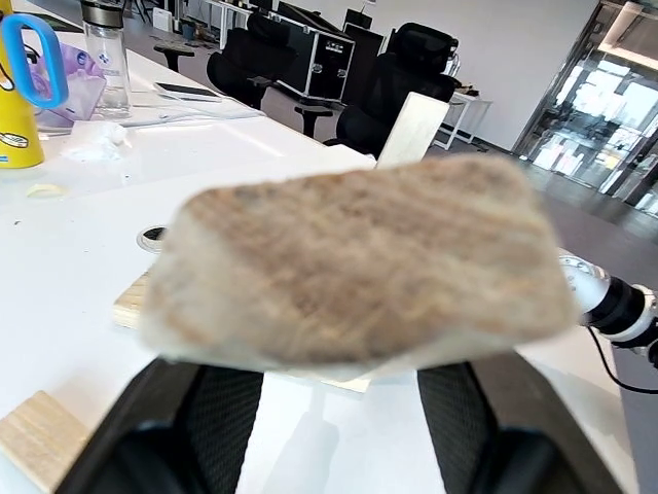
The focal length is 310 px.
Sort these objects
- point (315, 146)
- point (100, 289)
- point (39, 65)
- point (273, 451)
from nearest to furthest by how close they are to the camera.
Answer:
point (273, 451) → point (100, 289) → point (39, 65) → point (315, 146)

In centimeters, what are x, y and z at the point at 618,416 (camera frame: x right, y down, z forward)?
(33.2, 17.2, 36.1)

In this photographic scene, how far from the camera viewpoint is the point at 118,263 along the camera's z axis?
339 millimetres

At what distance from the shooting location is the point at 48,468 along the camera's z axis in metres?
0.179

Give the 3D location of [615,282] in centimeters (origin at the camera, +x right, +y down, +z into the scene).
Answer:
(29.3, 1.4, 32.5)

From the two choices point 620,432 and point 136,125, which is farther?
point 136,125

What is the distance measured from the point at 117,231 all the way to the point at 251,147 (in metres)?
0.404

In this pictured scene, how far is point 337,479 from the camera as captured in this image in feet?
0.768

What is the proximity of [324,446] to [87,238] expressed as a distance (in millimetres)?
342

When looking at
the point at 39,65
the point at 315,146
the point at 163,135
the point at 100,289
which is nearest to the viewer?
the point at 100,289

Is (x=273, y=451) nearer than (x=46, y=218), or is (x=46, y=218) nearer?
(x=273, y=451)

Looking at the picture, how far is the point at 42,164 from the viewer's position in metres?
0.448

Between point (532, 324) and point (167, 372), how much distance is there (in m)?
0.069

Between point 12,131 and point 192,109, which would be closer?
point 12,131

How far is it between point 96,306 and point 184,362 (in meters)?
0.301

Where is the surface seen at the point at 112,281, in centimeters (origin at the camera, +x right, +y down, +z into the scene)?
(-22.7, 1.2, 31.8)

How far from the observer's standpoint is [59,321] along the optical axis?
0.884ft

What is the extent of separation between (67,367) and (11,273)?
0.134 m

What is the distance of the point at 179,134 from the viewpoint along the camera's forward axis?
2.150 feet

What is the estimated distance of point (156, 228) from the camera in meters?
0.399

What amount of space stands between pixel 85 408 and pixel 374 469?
22.0cm

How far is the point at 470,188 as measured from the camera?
0.202ft

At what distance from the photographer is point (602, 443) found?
323mm
